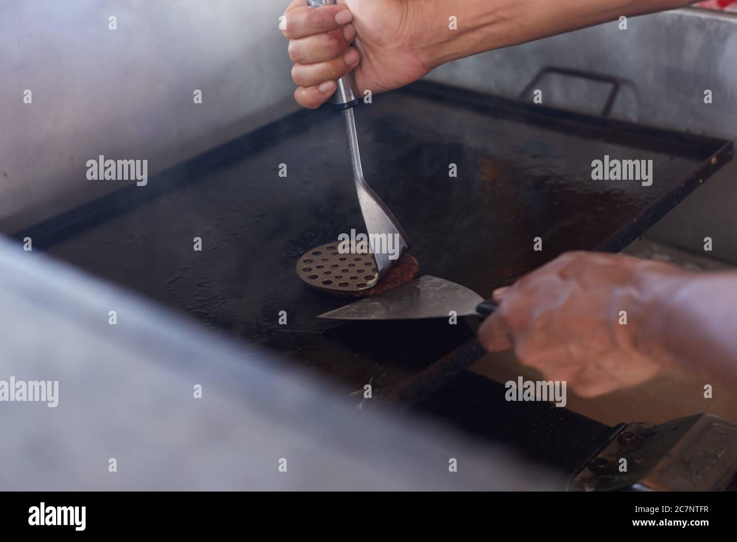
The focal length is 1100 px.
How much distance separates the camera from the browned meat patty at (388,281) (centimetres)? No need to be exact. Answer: 98 cm.
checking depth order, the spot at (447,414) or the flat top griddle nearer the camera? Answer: The spot at (447,414).
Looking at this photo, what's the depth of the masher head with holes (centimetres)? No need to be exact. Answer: 102 cm.
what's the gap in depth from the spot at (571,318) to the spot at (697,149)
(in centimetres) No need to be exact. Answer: 37 cm.
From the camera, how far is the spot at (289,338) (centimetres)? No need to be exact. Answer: 93 cm.
